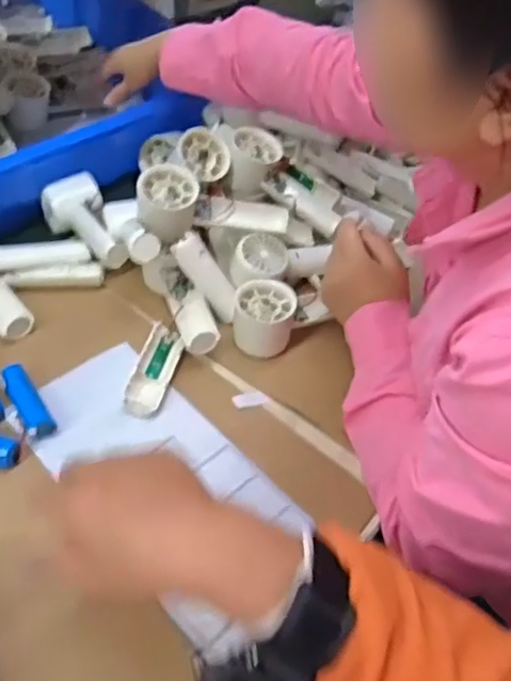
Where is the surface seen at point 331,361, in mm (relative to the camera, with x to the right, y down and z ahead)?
(72, 19, 630)

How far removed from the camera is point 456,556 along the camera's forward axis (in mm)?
443

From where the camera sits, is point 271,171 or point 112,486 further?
point 271,171

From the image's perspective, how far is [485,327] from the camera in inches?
14.42

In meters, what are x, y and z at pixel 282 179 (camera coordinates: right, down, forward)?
(0.029, -0.177, 0.728)

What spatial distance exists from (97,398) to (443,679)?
0.360m

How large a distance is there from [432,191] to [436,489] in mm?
224

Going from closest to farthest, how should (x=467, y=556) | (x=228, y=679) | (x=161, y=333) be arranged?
(x=228, y=679) < (x=467, y=556) < (x=161, y=333)

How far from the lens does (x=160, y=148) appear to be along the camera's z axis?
2.667 feet

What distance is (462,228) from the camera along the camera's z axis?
445mm

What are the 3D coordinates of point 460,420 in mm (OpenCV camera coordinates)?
(126, 49, 411)

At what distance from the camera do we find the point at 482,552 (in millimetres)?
429

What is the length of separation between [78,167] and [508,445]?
58.5 cm

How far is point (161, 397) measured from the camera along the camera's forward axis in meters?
0.583

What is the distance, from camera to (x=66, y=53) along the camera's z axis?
0.936 metres

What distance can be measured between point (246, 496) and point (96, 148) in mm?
466

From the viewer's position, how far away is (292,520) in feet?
1.748

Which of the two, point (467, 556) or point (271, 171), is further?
point (271, 171)

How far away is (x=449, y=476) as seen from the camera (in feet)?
1.402

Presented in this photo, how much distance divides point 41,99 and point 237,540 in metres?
0.700

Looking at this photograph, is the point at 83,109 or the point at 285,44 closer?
the point at 285,44

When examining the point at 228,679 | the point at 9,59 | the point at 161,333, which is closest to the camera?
the point at 228,679

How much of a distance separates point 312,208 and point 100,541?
474 mm
